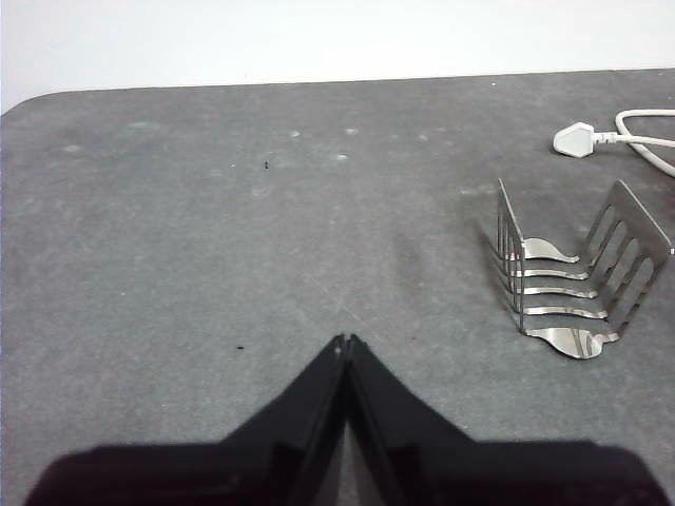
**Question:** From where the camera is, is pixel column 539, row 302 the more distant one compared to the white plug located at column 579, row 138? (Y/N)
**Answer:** N

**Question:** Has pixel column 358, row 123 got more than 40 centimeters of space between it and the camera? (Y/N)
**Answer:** Y

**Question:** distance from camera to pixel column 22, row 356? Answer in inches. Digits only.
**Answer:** 10.6

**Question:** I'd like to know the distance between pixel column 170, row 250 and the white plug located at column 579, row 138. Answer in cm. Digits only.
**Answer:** 39.3

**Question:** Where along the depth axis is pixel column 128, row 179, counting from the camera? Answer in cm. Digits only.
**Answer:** 44.8

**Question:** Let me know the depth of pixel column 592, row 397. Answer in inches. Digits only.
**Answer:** 9.5

